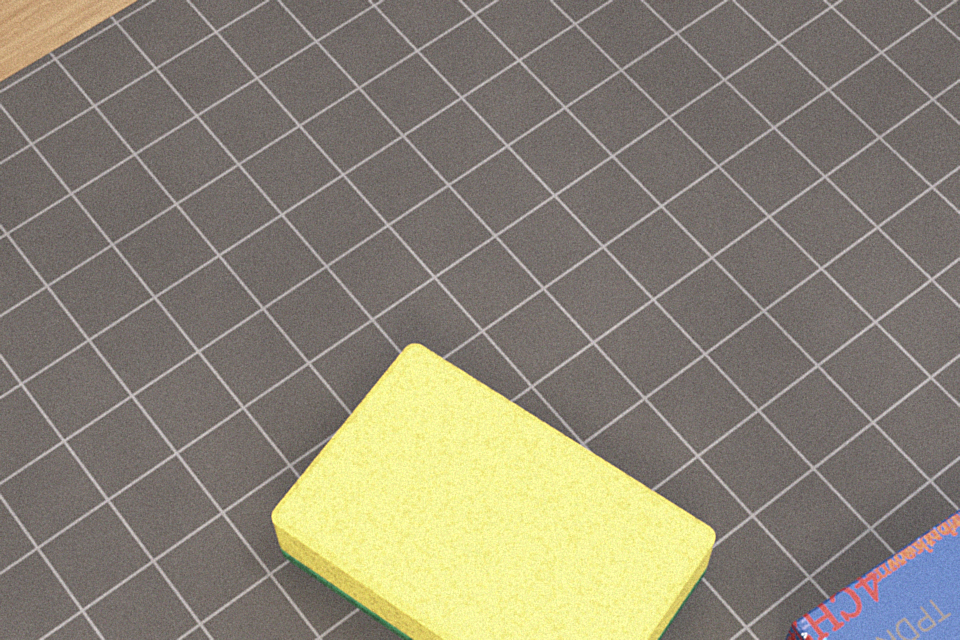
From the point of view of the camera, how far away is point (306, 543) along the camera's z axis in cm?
50.7

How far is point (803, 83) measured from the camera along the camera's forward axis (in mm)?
611

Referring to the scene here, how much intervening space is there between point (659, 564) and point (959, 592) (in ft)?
0.265

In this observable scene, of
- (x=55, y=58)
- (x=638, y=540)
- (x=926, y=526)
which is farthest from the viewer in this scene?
(x=55, y=58)

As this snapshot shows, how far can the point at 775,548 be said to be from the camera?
0.534 meters

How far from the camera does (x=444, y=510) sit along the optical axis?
0.509 m

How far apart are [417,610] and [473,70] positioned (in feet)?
0.654

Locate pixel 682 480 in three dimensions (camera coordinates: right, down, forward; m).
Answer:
(0.059, 0.047, 0.545)

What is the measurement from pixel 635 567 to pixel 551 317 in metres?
0.099

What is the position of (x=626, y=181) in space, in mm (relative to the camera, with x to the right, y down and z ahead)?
(47, -44, 593)

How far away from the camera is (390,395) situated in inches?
20.71

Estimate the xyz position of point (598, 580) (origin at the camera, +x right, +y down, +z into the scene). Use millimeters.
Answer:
(32, 70, 500)

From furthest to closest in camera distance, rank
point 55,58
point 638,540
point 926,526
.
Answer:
point 55,58
point 926,526
point 638,540

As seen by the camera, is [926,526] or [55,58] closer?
[926,526]

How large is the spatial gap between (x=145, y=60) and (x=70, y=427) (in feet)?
0.441

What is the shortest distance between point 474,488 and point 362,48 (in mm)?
177

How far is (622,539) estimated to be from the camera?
1.657 feet

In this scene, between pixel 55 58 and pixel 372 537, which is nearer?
pixel 372 537

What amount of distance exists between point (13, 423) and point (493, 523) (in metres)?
0.152

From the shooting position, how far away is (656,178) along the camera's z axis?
1.949 feet

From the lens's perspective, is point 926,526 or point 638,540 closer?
point 638,540

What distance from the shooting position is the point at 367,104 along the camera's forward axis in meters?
0.608

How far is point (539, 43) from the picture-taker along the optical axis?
0.619 m
